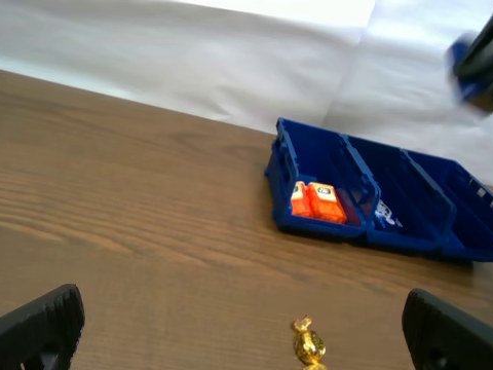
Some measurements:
### How much reach is still needed along the approach axis to get level with the gold-wrapped candy?
11.5 centimetres forward.

### The gold-wrapped candy left of the gripper?
No.

